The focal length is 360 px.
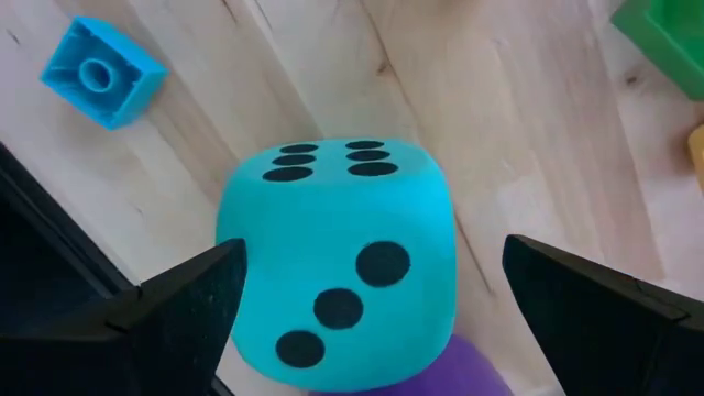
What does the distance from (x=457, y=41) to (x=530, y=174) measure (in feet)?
0.26

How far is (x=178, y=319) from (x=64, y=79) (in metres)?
0.14

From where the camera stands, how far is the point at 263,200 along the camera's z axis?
0.360ft

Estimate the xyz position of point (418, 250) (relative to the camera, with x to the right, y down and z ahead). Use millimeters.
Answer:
(21, 17, 110)

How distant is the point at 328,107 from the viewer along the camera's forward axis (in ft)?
0.57

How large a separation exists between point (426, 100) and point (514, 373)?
193 mm

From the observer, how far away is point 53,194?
0.614ft

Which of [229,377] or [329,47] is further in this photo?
[229,377]

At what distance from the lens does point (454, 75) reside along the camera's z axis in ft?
0.55

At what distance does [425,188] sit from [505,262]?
33 millimetres

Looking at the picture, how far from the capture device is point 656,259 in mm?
206

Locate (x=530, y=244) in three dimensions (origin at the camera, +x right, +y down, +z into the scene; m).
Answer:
(0.049, 0.013, 0.095)

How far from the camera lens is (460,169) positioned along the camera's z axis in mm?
185

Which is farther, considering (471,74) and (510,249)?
(471,74)

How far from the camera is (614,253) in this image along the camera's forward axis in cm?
20.5

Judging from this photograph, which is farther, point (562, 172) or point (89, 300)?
point (89, 300)

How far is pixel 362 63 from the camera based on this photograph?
16.5cm

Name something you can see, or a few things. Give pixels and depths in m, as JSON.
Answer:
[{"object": "teal die", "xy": [334, 262], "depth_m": 0.110}]
